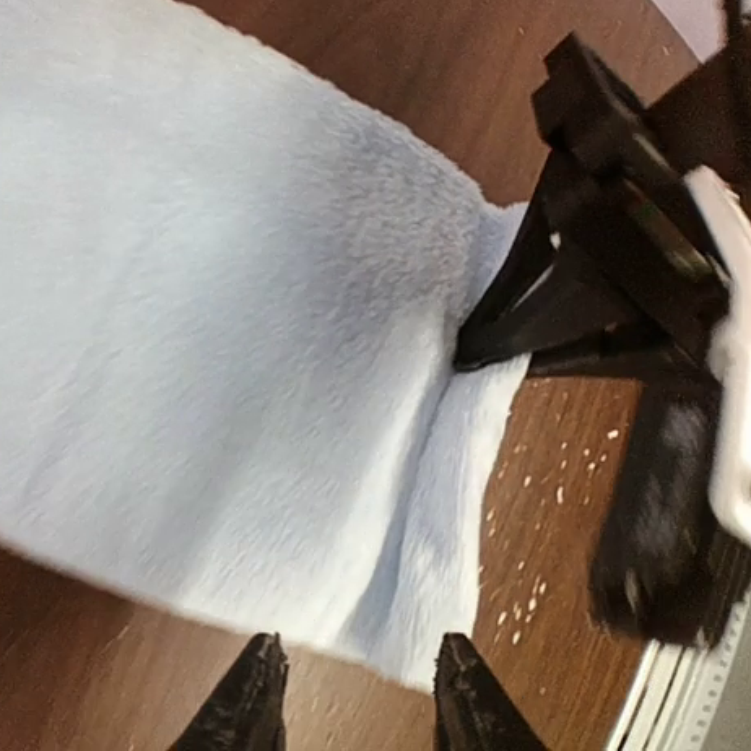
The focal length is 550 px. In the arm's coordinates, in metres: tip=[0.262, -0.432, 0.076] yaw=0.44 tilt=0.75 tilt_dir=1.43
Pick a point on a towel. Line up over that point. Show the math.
Towel: at (150, 286)
Going straight down, the gripper lands at: (260, 594)
Offset right in the picture ≈ -0.036 m
Offset up in the picture ≈ 0.085 m
Picture right, in the arm's axes = (cos(yaw), sin(yaw)) = (cos(0.44), sin(0.44)) = (0.905, 0.426)
Picture up, in the arm's axes = (-sin(yaw), cos(yaw)) = (-0.426, 0.905)
Move = offset right × picture right + offset up × picture up = -0.036 × (0.905, 0.426) + 0.085 × (-0.426, 0.905) = (-0.069, 0.062) m
Goal = tip + move = (0.262, -0.432) + (-0.069, 0.062) = (0.193, -0.370) m
Distance to move = √((-0.069)² + 0.062²) = 0.093 m
Lined up before the move (within 0.02 m)? 0.093 ≥ 0.02, so no
